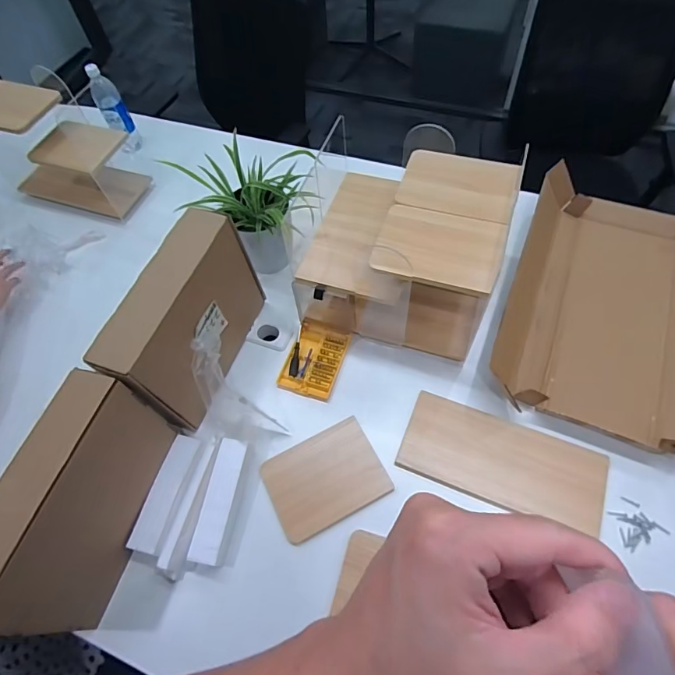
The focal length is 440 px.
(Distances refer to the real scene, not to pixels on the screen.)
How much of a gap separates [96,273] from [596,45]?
231.4cm

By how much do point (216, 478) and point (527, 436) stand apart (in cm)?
54.7

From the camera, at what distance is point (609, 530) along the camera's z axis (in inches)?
27.92

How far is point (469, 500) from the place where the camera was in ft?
2.439

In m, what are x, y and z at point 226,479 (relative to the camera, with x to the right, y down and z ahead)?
(-0.190, 0.243, 0.751)

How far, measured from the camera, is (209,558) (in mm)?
703

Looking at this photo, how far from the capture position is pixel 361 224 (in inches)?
34.41

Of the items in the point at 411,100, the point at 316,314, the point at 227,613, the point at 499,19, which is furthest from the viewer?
the point at 411,100

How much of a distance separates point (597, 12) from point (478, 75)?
57.4 centimetres

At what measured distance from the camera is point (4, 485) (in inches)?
21.59

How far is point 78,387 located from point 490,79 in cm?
253.3

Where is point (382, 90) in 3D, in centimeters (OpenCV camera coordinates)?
(26.2, -144.9, 257.0)

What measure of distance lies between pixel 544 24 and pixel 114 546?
2.515 metres

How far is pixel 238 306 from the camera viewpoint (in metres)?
0.877

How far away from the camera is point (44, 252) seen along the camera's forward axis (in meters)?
1.033

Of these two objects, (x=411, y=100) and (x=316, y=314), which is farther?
(x=411, y=100)

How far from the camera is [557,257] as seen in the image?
980mm

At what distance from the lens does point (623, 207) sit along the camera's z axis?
100.6 cm

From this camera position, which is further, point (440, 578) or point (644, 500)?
point (644, 500)

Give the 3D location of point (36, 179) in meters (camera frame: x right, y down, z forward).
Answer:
(-0.803, -0.421, 1.170)

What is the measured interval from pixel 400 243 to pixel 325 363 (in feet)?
0.932

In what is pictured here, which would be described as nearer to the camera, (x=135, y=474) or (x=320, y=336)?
(x=135, y=474)

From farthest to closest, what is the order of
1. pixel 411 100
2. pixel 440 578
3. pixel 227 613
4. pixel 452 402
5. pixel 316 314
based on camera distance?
pixel 411 100
pixel 316 314
pixel 452 402
pixel 227 613
pixel 440 578
